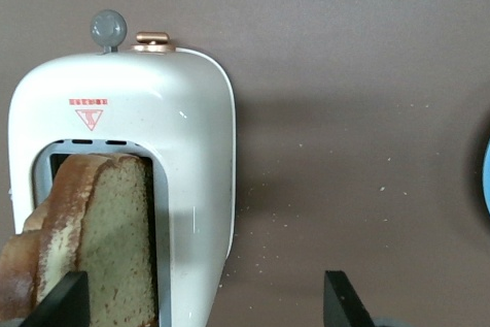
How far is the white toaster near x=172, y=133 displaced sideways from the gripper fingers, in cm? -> left: 2.5
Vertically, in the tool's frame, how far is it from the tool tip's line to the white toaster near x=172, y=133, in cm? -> up: 5.3
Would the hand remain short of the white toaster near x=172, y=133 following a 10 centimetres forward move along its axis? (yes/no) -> no
